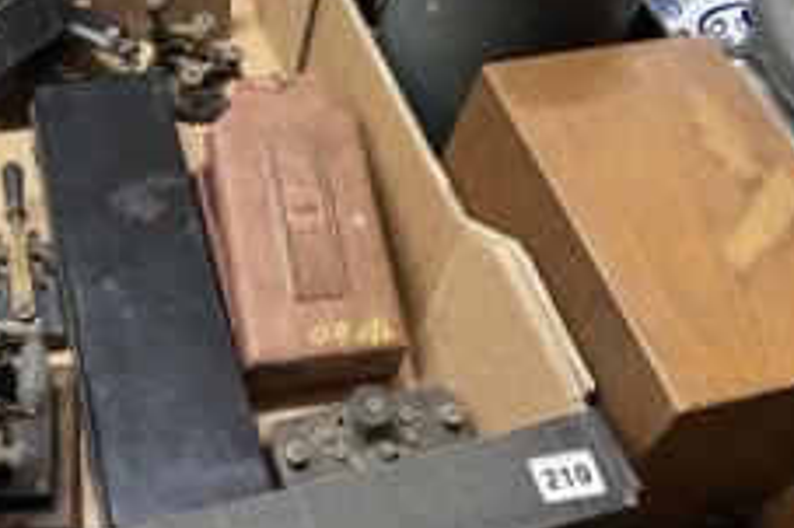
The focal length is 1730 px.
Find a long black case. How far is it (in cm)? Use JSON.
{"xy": [145, 305], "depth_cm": 90.9}
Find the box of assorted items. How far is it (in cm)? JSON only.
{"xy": [117, 281], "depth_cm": 91.8}
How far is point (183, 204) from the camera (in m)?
0.95
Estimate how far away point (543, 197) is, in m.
0.80
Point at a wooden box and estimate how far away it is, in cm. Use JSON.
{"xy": [687, 264], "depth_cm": 77.1}
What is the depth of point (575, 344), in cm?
78.9
